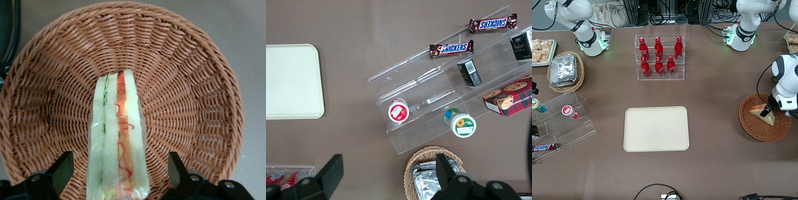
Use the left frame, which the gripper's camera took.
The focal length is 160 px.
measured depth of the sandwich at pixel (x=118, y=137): 0.15 m
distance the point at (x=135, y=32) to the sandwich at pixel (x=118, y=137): 0.14 m
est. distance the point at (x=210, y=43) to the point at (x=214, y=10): 0.10 m
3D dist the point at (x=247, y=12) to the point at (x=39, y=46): 0.30 m
